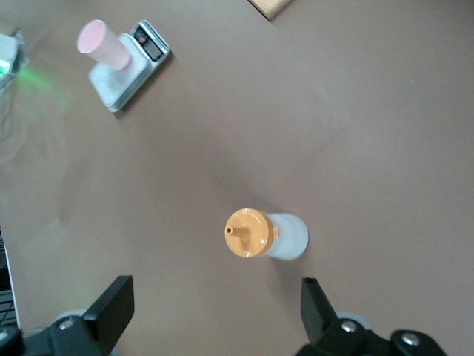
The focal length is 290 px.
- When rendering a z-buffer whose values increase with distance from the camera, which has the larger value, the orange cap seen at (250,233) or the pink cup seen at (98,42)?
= the pink cup
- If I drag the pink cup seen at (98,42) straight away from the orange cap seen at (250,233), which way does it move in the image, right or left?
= left
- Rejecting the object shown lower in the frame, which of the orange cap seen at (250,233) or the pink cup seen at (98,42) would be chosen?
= the pink cup
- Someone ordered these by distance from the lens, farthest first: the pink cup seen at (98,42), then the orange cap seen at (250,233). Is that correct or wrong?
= correct
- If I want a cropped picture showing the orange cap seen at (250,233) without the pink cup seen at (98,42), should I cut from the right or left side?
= left
